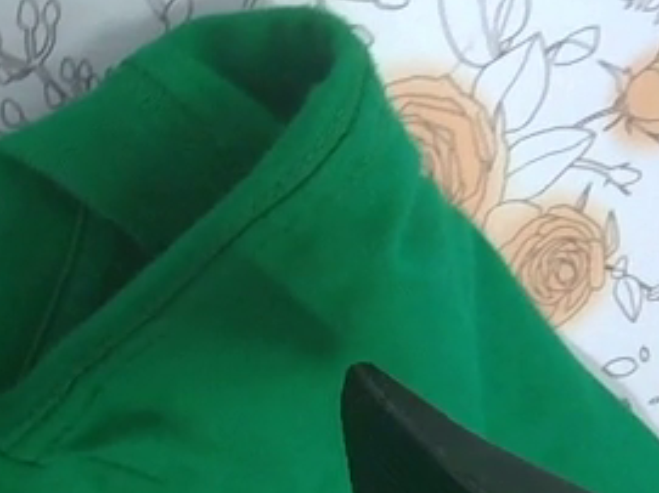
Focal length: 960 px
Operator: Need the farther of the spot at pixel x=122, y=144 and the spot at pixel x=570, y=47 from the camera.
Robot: The spot at pixel x=570, y=47 is deeper.
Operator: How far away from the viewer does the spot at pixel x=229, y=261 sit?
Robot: Around 142 millimeters.
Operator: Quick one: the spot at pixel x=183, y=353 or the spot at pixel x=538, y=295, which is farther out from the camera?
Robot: I'd go with the spot at pixel x=538, y=295.
